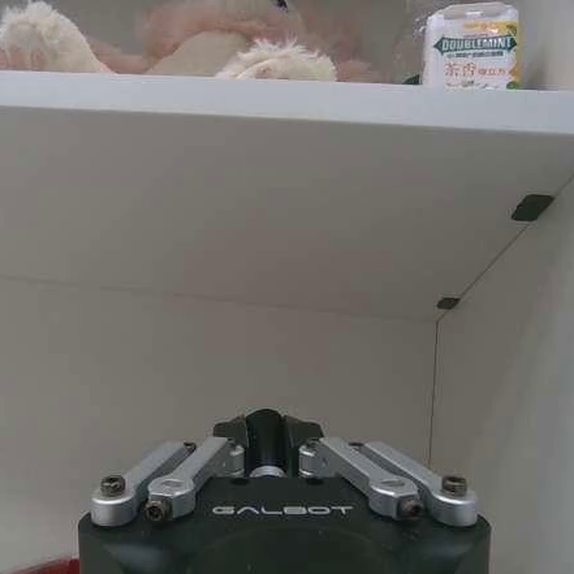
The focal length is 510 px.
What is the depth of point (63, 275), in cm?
40.7
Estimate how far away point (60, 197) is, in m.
0.274
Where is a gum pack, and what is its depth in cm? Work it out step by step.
Location: (477, 46)
Edge pixels: (423, 46), (518, 46)
Apparent span = 518 - 423 = 95 px
Physical span ≈ 4.0 cm
Depth = focal length × physical span / apparent span = 510 × 4.0 / 95 = 21.5 cm
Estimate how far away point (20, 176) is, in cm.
25.8
